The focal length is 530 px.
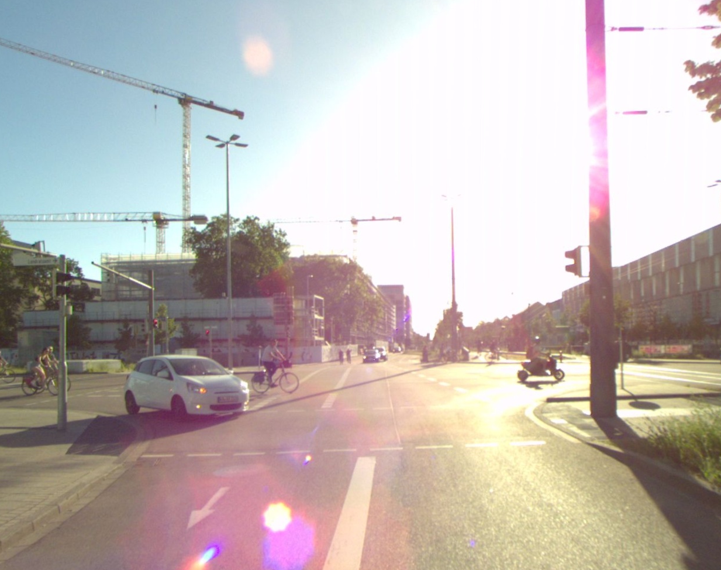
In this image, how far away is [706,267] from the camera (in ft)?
240

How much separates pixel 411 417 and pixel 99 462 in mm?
6107

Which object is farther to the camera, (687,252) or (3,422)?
(687,252)

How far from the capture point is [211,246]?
82.0 meters

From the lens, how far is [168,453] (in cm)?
884

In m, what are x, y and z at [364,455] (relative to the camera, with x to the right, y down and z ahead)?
(0.07, 2.63, 7.88)

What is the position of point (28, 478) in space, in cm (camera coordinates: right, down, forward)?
(-451, 265, 720)

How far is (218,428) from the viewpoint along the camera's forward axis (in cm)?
1133

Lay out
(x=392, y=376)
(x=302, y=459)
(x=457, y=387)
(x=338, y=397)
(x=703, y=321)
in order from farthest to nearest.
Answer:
(x=703, y=321) > (x=392, y=376) > (x=457, y=387) > (x=338, y=397) > (x=302, y=459)

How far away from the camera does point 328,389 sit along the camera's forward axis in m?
19.8

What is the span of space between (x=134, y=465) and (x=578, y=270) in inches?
328

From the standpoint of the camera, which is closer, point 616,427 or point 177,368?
point 616,427

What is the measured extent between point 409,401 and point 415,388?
14.3ft

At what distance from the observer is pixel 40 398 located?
1967 cm

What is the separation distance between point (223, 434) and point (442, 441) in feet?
14.8

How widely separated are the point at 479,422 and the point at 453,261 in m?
37.4

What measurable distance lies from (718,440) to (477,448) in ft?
10.5

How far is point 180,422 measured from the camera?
37.6 ft

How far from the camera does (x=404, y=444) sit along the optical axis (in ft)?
28.4

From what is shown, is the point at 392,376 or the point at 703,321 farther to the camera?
the point at 703,321

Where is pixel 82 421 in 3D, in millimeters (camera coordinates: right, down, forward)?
(-6518, 3268, 12568)

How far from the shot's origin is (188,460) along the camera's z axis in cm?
832

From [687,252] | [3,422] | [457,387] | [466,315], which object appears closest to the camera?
[3,422]
